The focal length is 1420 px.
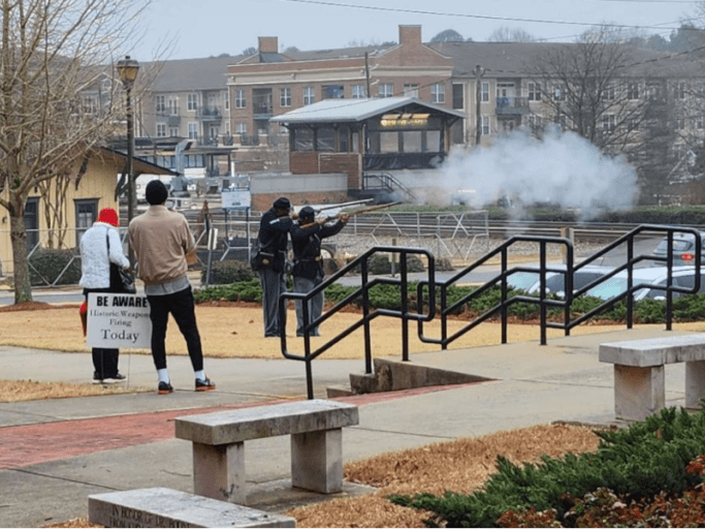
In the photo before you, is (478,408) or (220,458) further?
(478,408)

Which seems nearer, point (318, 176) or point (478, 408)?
point (478, 408)

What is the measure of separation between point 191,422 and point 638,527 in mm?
1994

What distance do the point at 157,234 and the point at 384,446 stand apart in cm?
378

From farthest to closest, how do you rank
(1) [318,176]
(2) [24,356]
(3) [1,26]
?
(1) [318,176]
(3) [1,26]
(2) [24,356]

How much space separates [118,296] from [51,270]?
31798mm

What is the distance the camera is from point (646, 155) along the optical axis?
7777 cm

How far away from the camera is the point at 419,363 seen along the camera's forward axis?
11.1m

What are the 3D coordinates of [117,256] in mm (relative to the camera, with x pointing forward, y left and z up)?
(12325, 2023, 67)

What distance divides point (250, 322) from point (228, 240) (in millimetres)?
30329

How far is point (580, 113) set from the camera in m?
76.7

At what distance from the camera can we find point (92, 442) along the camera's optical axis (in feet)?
28.9

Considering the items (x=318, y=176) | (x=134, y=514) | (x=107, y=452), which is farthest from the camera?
(x=318, y=176)

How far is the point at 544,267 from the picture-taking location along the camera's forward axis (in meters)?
12.6

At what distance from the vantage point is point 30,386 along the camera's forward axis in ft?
40.2

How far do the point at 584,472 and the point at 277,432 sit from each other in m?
1.38

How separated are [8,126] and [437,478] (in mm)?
22291

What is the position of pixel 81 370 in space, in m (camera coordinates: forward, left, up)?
(13.94, 2.64, -1.03)

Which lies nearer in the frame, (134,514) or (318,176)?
(134,514)

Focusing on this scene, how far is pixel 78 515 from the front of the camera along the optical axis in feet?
21.2

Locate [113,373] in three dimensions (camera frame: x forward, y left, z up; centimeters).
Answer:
(1261, 211, -96)

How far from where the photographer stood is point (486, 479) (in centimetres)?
668

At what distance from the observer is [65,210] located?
46812 mm
